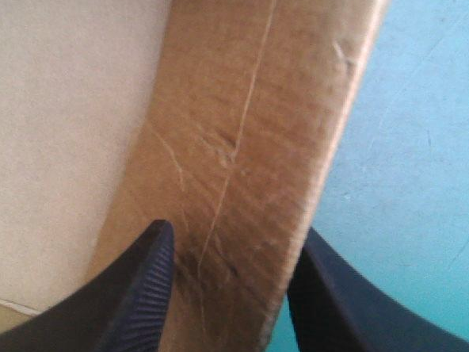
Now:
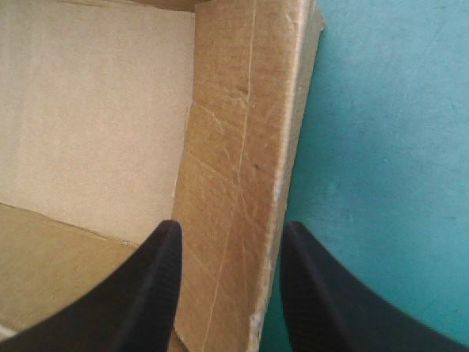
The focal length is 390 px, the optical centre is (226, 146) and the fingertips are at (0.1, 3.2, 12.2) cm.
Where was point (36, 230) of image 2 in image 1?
out of view
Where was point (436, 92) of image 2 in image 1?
[414, 123]
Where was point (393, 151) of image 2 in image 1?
[356, 186]
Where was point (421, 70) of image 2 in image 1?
[404, 94]
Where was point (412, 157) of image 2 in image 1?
[376, 195]
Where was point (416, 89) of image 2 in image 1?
[394, 116]
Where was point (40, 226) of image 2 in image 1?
out of view
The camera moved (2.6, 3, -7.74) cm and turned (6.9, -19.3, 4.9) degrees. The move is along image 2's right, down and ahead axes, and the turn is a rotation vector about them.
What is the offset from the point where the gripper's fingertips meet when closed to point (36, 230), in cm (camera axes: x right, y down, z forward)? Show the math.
In image 1: out of view, so can't triangulate
Depth by eye ≈ 29.3 cm
Right of the camera ≈ -14.1 cm
Down from the camera ≈ 6.2 cm
From the fingertips = (right, down, depth) − fingertips = (-14.1, 6.2, 29.3) − (0.1, 3.2, 12.2) = (-14.2, 3.0, 17.1) cm
Is that point where the fingertips would close? no
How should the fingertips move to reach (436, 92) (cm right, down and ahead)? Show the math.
In image 1: (414, 123)
Lens distortion: small
Without the rotation = (414, 123) rotated by (-6.9, 19.3, -4.9) degrees = (614, 144)
Shift in x = 614 − 436 = 178 px
Pixels from centre = 614 − 226 = 388 px
Depth = (focal length × move right − pixels from centre × move ahead) / shift = (390 × 2.6 − 388 × (-7.74)) / 178 = (1014 − (-3003.12)) / 178 = 4017.12 / 178 = 22.6 cm
Right of the camera ≈ 12.0 cm
Down from the camera ≈ -3.1 cm
From the fingertips = (right, down, depth) − fingertips = (12.0, -3.1, 22.6) − (0.1, 3.2, 12.2) = (11.9, -6.3, 10.4) cm
Is that point where the fingertips would close? no
